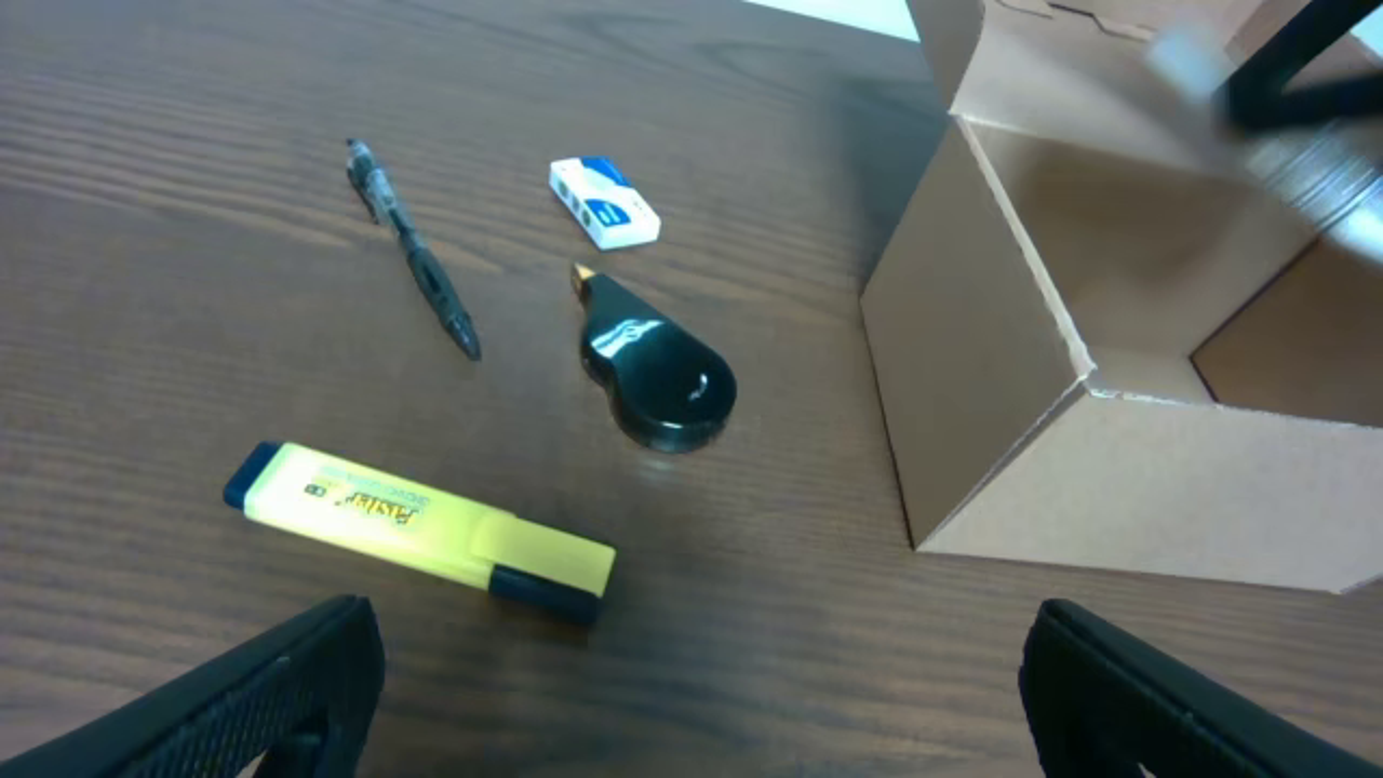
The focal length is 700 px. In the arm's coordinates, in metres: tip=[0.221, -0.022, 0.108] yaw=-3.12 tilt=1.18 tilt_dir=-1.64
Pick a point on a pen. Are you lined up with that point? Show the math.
Pen: pixel (368, 176)
Spot straight below the gripper: below the picture
Error right in the picture: about -0.127 m
Error up in the picture: about 0.235 m
Picture right, in the arm's axes = (cos(yaw), sin(yaw)) = (cos(-3.12), sin(-3.12)) = (-1.000, -0.022)
Picture up, in the arm's axes = (-sin(yaw), cos(yaw)) = (0.022, -1.000)
Move = error right * picture right + error up * picture up = -0.127 * (-1.000, -0.022) + 0.235 * (0.022, -1.000) = (0.132, -0.232) m
Target = tip + move = (0.221, -0.022) + (0.132, -0.232) = (0.353, -0.254) m
Distance to move = sqrt(0.132^2 + (-0.232)^2) = 0.267 m
Lined up (within 0.02 m)? 0.267 >= 0.02, so no
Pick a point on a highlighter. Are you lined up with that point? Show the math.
Highlighter: pixel (299, 489)
Spot straight below the gripper: below the picture
Error right in the picture: about -0.097 m
Error up in the picture: about 0.075 m
Picture right, in the arm's axes = (cos(yaw), sin(yaw)) = (cos(-3.12), sin(-3.12)) = (-1.000, -0.022)
Picture up, in the arm's axes = (-sin(yaw), cos(yaw)) = (0.022, -1.000)
Move = error right * picture right + error up * picture up = -0.097 * (-1.000, -0.022) + 0.075 * (0.022, -1.000) = (0.099, -0.073) m
Target = tip + move = (0.221, -0.022) + (0.099, -0.073) = (0.320, -0.095) m
Distance to move = sqrt(0.099^2 + (-0.073)^2) = 0.123 m
Lined up (within 0.02 m)? 0.123 >= 0.02, so no
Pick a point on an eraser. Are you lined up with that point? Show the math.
Eraser: pixel (612, 212)
Spot straight below the gripper: below the picture
Error right in the picture: about -0.019 m
Error up in the picture: about 0.229 m
Picture right, in the arm's axes = (cos(yaw), sin(yaw)) = (cos(-3.12), sin(-3.12)) = (-1.000, -0.022)
Picture up, in the arm's axes = (-sin(yaw), cos(yaw)) = (0.022, -1.000)
Move = error right * picture right + error up * picture up = -0.019 * (-1.000, -0.022) + 0.229 * (0.022, -1.000) = (0.024, -0.229) m
Target = tip + move = (0.221, -0.022) + (0.024, -0.229) = (0.245, -0.251) m
Distance to move = sqrt(0.024^2 + (-0.229)^2) = 0.230 m
Lined up (within 0.02 m)? 0.230 >= 0.02, so no
